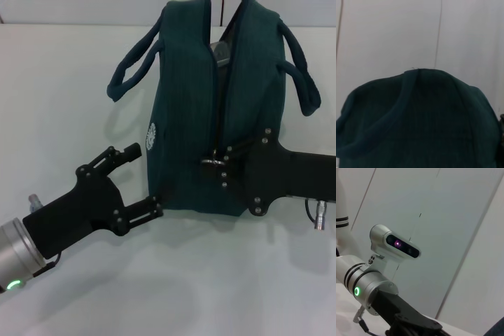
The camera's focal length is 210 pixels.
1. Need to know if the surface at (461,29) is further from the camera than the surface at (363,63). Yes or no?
Yes
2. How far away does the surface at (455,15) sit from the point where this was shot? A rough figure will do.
81 cm
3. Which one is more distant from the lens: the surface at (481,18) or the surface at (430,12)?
The surface at (481,18)
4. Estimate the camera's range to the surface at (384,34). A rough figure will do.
55 cm
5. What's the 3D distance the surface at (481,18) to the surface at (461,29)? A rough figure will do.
20 cm
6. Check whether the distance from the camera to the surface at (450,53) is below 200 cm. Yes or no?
Yes
